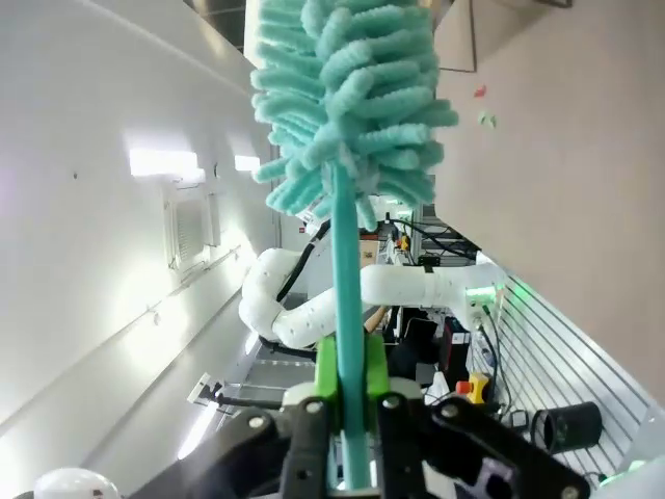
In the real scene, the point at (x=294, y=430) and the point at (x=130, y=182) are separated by 2.64 m, point to point.
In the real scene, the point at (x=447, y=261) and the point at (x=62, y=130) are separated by 2.52 m, point to point.
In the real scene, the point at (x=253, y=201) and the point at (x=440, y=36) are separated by 4.36 m, point to point.
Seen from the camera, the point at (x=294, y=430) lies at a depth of 0.09 m.
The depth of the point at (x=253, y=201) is 5.06 m.
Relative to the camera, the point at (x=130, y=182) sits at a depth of 2.28 m.
